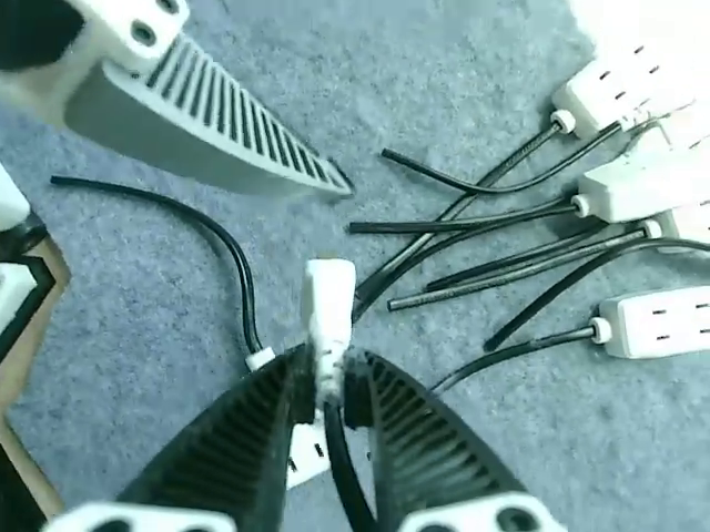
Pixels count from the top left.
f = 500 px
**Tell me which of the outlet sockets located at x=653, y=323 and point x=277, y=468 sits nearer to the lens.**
Point x=277, y=468

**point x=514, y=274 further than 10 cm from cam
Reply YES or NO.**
YES

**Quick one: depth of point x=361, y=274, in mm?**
228 mm

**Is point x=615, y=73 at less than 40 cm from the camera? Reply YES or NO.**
YES

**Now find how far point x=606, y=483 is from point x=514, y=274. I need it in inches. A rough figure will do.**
4 in

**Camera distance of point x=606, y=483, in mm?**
236 mm

